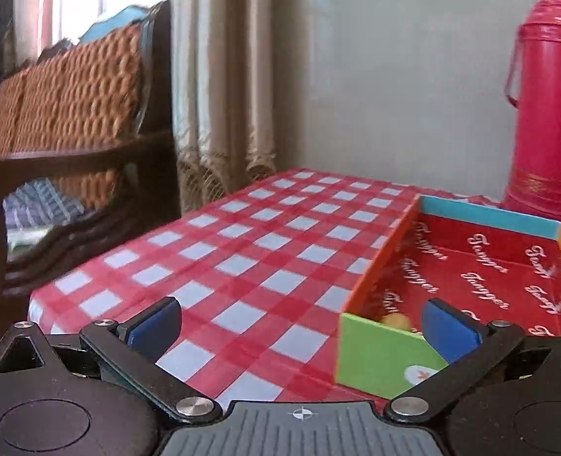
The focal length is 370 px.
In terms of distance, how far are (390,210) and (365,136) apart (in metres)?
0.221

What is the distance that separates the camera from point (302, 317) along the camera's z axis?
285 mm

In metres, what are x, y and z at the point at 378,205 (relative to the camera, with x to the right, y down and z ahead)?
(0.141, -0.033, 0.518)

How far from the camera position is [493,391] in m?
0.059

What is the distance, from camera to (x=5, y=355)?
69mm

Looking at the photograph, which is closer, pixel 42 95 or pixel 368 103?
pixel 368 103

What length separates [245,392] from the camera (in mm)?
212

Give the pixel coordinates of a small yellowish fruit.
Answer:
[395,320]

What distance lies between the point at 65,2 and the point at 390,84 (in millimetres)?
1606

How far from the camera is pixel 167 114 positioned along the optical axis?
763mm

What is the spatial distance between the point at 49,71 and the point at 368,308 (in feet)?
4.397

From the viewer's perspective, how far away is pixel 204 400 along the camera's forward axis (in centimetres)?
6.5

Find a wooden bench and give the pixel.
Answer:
[58, 148]

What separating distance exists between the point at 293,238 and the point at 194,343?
19.4 cm

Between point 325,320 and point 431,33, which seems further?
point 431,33

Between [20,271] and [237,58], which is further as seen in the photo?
[237,58]

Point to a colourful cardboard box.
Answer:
(388, 357)

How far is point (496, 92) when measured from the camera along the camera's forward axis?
50.0cm

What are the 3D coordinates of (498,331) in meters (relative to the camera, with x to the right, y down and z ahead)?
(0.058, 0.029, 0.084)

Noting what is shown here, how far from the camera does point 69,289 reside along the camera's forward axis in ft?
1.018

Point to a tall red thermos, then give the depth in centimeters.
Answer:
(557, 104), 34.1 centimeters
